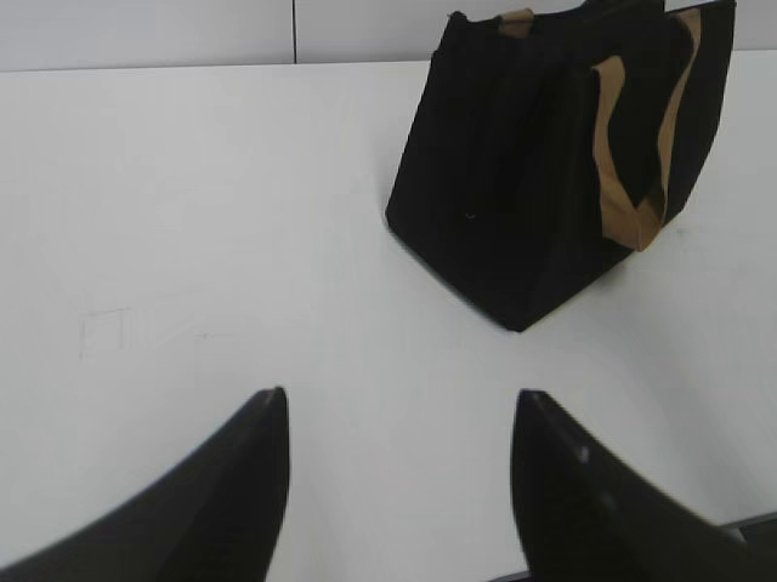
**Question:** Is the bag at (565, 126) inside 500 millimetres of the manipulator's finger tips?
**Answer:** yes

